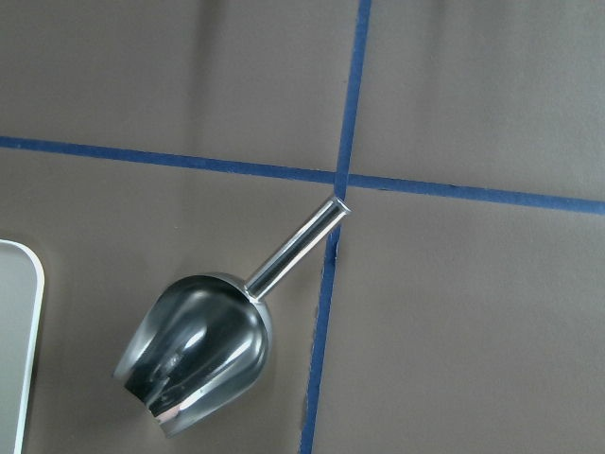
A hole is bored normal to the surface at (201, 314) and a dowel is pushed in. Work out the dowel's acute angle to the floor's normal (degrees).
10 degrees
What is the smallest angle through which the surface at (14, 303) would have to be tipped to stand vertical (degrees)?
89 degrees
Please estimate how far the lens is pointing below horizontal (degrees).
84 degrees
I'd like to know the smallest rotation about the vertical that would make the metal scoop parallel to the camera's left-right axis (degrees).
46 degrees
